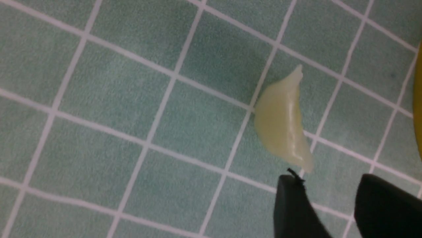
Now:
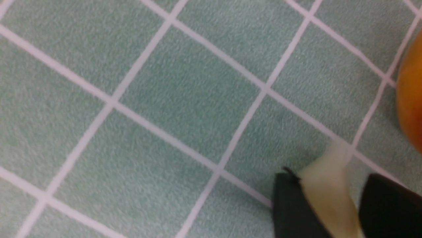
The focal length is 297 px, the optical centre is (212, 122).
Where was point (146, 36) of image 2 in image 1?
out of view
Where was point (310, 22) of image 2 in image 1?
out of view
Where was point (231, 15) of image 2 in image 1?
out of view
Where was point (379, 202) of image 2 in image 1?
on the gripper
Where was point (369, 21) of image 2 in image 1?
out of view
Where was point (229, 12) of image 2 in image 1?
out of view
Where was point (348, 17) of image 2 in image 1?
out of view
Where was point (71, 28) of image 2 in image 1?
out of view
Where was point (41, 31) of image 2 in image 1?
out of view
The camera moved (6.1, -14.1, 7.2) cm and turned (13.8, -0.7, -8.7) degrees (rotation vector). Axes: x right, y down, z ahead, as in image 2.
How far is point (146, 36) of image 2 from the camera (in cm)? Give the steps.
In image 1: out of view, so can't triangulate
Depth by eye ≈ 11.9 cm
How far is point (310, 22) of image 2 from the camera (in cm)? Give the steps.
In image 1: out of view, so can't triangulate
Depth by eye ≈ 13.7 cm
